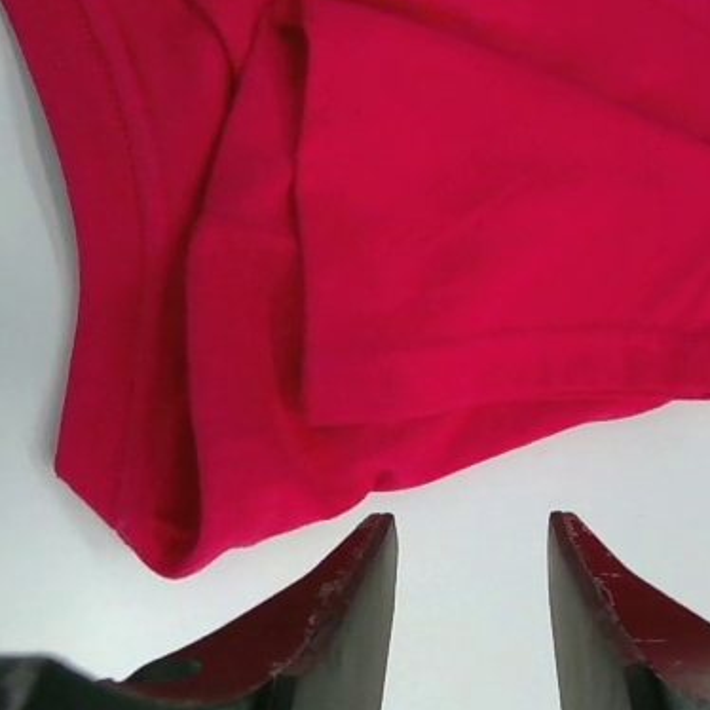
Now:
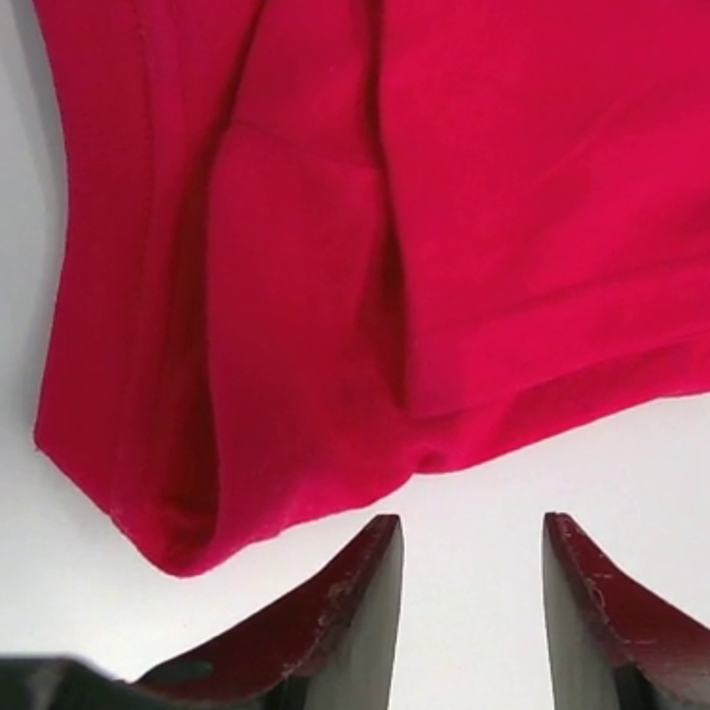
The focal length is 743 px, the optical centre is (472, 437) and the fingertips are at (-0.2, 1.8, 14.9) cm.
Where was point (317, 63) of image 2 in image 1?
[265, 163]
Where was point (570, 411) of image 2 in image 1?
[507, 433]
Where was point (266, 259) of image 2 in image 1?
[233, 315]
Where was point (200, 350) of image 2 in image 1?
[184, 392]
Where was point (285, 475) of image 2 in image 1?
[259, 493]
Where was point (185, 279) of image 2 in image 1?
[171, 335]
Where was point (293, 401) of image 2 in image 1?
[262, 430]
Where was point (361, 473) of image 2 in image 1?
[326, 490]
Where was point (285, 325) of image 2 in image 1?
[252, 369]
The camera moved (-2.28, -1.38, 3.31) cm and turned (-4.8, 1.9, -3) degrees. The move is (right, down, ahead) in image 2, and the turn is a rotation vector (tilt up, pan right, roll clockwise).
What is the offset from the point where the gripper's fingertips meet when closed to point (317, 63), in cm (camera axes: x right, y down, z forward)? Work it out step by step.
In image 1: (265, 163)
Lens distortion: small
Corrected for the turn = (265, 163) rotated by (4.8, -1.9, 3) degrees = (247, 75)
Parallax in x = 247 - 317 = -70 px
Pixels from centre = 247 - 472 = -225 px
Depth = (focal length × move right - pixels from centre × move ahead) / parallax = (743 × (-2.28) - (-225) × 3.31) / (-70) = (-1694.04 - (-744.75)) / (-70) = -949.29 / (-70) = 13.6 cm
Right of the camera = (x - centre x) × depth / focal length = (317 - 472) × 13.6 / 743 = -2.8 cm
Down from the camera = (y - centre y) × depth / focal length = (63 - 437) × 13.6 / 743 = -6.8 cm
From the fingertips = (right, down, depth) - fingertips = (-2.8, -6.8, 13.6) - (-0.2, 1.8, 14.9) = (-2.6, -8.6, -1.3) cm
Is that point where the fingertips would close? no
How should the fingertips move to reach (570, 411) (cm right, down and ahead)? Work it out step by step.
In image 1: (507, 433)
Lens distortion: small
Corrected for the turn = (507, 433) rotated by (4.8, -1.9, 3) degrees = (484, 372)
Parallax in x = 484 - 570 = -86 px
Pixels from centre = 484 - 472 = 12 px
Depth = (focal length × move right - pixels from centre × move ahead) / parallax = (743 × (-2.28) - 12 × 3.31) / (-86) = (-1694.04 - 39.72) / (-86) = -1733.76 / (-86) = 20.2 cm
Right of the camera = (x - centre x) × depth / focal length = (570 - 472) × 20.2 / 743 = 2.7 cm
Down from the camera = (y - centre y) × depth / focal length = (411 - 437) × 20.2 / 743 = -0.7 cm
From the fingertips = (right, down, depth) - fingertips = (2.7, -0.7, 20.2) - (-0.2, 1.8, 14.9) = (2.9, -2.5, 5.3) cm
Is that point where the fingertips would close? no
